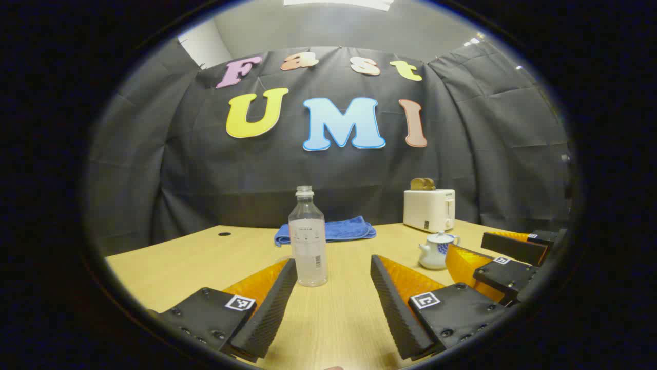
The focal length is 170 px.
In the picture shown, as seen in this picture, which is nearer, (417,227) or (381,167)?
(417,227)

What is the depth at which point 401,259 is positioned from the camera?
35.3cm

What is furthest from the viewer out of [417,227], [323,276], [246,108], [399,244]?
[246,108]

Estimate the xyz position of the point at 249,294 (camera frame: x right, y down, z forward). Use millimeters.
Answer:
(-52, 79, 75)

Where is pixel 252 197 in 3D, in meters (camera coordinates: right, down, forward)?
(-0.365, 0.050, 0.719)

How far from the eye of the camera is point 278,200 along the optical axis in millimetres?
722

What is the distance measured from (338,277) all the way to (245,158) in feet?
2.350

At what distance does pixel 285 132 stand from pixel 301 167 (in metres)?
0.215

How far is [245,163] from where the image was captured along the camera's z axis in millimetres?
721

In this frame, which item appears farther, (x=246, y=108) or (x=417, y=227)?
(x=246, y=108)

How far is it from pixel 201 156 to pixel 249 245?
669 mm

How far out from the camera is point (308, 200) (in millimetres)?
281

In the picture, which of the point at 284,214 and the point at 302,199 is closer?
the point at 302,199

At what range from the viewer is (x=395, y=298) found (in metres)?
0.071

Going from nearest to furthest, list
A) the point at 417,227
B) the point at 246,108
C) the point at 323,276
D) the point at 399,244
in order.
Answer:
the point at 323,276
the point at 399,244
the point at 417,227
the point at 246,108

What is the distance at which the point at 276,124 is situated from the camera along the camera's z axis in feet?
2.400

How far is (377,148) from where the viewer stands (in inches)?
28.98

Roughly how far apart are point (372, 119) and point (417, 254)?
0.702 metres

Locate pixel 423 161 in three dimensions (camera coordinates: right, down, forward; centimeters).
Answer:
(49.1, -15.5, 74.3)

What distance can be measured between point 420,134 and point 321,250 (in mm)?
834

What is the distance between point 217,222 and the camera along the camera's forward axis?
71.7cm

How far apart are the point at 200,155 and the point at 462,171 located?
60.94 inches

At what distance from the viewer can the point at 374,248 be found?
449 millimetres
